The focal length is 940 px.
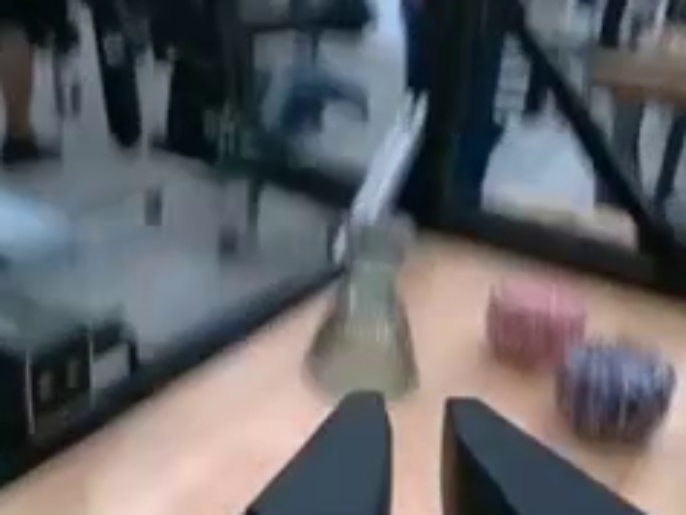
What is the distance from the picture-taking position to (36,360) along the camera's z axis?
41.0 centimetres

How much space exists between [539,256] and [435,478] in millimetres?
349

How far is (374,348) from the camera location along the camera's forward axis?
52.4 cm

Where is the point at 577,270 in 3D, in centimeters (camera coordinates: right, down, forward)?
(18.7, 1.1, 75.1)

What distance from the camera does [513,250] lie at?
0.771 meters

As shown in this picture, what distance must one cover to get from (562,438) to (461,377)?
0.254 ft

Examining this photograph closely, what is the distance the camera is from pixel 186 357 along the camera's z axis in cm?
52.3

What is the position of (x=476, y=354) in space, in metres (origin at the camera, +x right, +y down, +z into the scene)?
(0.084, 0.061, 0.591)

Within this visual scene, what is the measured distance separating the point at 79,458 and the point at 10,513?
48 mm

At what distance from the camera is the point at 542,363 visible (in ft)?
1.887

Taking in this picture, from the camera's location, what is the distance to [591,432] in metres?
0.500

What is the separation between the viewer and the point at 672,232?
0.722 metres

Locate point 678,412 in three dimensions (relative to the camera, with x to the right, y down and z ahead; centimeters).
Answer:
(19.7, 9.1, 55.0)

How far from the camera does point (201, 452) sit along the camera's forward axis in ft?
1.467

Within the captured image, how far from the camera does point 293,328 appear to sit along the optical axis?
0.588m
